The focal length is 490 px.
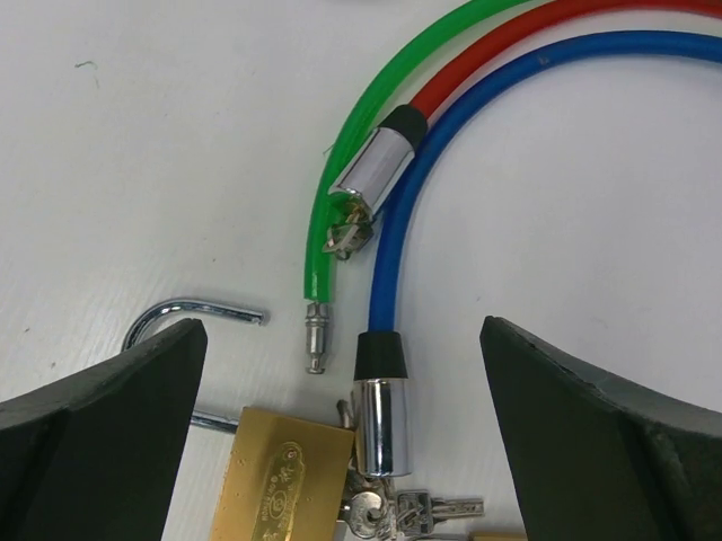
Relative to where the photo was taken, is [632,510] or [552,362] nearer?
[632,510]

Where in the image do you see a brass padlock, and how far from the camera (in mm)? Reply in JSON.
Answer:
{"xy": [280, 479], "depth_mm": 203}

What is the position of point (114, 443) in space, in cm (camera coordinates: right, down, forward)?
(-4.7, 3.3, 9.1)

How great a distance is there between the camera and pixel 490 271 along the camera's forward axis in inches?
9.67

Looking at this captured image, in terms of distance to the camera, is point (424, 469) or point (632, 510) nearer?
point (632, 510)

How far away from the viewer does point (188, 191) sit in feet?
0.783

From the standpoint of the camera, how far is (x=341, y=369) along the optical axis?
0.229m

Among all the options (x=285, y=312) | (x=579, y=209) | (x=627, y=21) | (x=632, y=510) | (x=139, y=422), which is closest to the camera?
(x=632, y=510)

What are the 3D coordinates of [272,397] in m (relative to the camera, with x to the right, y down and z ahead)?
(-0.041, 0.058, 0.223)

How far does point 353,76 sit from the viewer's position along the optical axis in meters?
0.259

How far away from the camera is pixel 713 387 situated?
0.804 ft

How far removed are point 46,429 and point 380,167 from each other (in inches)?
7.01

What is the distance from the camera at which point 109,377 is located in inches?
3.70

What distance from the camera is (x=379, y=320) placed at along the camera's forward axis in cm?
22.2

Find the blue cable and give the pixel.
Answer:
(376, 423)

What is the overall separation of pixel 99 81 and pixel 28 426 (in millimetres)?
231

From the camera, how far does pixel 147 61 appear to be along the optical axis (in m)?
0.250

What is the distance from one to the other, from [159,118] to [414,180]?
0.133m

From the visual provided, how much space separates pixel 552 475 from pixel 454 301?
0.469 feet
